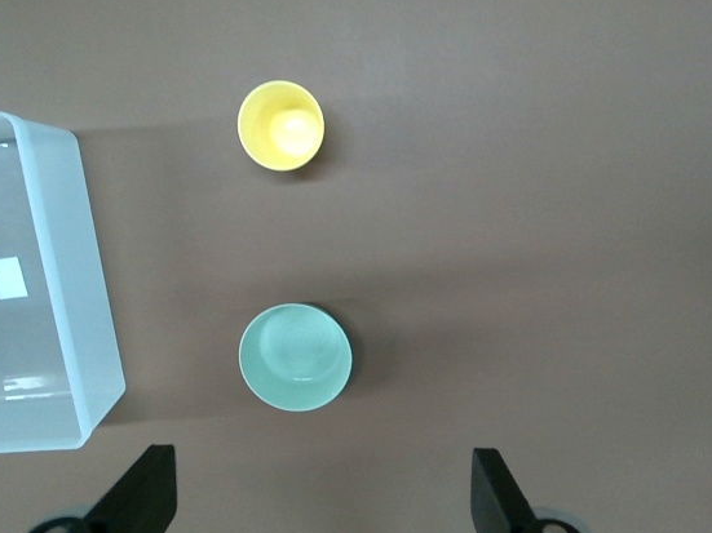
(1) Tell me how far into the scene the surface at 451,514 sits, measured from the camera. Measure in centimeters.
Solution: 62.6 centimeters
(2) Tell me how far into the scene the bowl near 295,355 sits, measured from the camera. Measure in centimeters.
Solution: 58.2 centimeters
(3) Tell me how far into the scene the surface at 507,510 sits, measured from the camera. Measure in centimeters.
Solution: 11.4 centimeters
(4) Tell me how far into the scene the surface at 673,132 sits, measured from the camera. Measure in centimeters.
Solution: 50.9 centimeters
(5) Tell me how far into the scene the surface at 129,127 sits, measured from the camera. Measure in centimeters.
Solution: 52.9 centimeters
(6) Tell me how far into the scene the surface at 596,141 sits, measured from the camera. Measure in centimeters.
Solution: 51.5 centimeters
